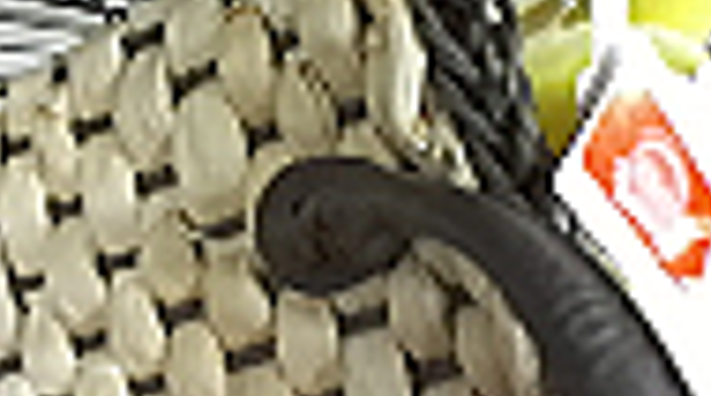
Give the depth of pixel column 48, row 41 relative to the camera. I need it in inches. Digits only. 26.0
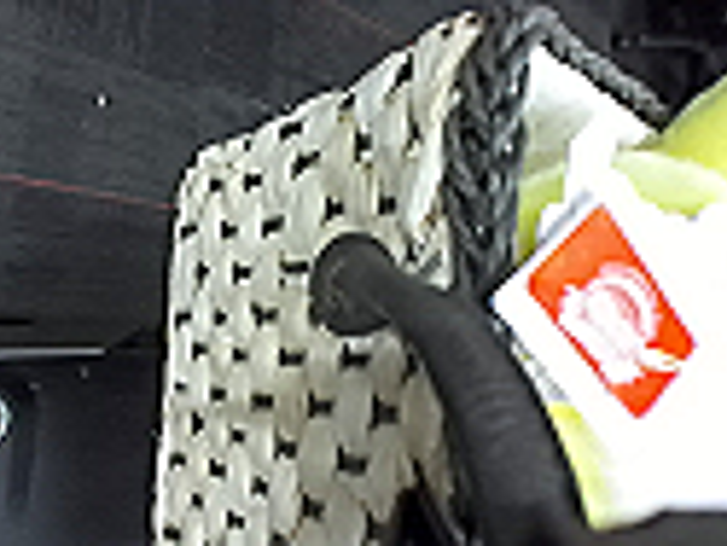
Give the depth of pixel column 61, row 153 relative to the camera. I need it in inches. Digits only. 27.9
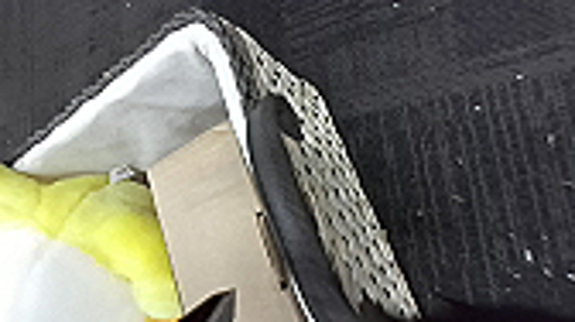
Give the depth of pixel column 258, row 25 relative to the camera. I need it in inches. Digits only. 14.4
